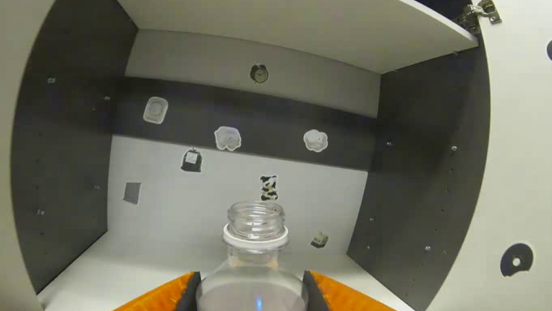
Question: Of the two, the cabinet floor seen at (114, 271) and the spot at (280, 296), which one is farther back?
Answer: The cabinet floor seen at (114, 271).

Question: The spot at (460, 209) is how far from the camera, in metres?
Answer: 0.257 m.

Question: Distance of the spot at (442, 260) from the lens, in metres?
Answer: 0.259 m.

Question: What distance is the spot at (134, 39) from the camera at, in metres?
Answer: 0.378 m.

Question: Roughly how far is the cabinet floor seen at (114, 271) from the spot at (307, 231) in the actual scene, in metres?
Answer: 0.346 m.

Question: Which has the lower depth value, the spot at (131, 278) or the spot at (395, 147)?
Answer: The spot at (131, 278).

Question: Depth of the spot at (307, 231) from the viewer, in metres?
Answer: 0.474 m.

